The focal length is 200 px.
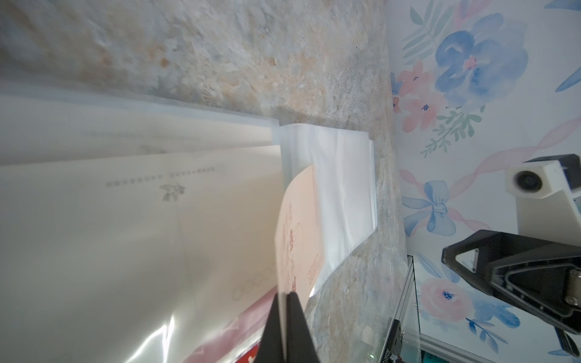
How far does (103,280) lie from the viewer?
80 millimetres

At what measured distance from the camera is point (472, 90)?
420mm

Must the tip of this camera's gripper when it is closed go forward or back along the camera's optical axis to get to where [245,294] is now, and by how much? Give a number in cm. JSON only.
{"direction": "forward", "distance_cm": 3.2}

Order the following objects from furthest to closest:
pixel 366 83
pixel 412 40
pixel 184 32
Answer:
pixel 412 40 > pixel 366 83 > pixel 184 32

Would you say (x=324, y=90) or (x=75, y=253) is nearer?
(x=75, y=253)

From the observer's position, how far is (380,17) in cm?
40.9

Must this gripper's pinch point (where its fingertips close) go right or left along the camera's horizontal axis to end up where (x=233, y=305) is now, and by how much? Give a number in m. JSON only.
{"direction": "left", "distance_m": 0.031}

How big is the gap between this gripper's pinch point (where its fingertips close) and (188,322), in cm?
5.2

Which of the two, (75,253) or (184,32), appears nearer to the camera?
(75,253)

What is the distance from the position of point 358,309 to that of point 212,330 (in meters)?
0.272

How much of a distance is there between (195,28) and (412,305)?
770 millimetres

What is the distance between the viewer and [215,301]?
112mm

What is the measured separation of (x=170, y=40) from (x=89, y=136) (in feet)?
0.235

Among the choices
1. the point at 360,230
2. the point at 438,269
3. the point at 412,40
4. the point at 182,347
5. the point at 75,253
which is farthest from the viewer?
the point at 438,269

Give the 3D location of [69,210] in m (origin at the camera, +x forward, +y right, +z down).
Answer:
(0.075, -0.080, 0.009)

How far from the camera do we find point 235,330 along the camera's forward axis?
0.122 meters

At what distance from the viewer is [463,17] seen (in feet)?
1.302

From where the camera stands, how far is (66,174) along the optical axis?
0.075 m

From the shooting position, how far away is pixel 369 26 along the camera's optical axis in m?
0.360

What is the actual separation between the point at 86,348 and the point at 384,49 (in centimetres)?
55.2

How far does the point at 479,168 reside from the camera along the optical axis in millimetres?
452

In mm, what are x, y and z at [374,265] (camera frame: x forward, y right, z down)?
(369, 161, 137)

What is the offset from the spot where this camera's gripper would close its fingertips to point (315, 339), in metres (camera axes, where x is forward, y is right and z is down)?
(0.129, 0.032, 0.110)

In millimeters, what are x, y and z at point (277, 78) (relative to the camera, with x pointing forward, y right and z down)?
(183, -8, -90)

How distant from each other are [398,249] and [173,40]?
0.549 metres

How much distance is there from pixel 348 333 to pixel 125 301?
29.7 cm

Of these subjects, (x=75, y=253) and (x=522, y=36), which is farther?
(x=522, y=36)
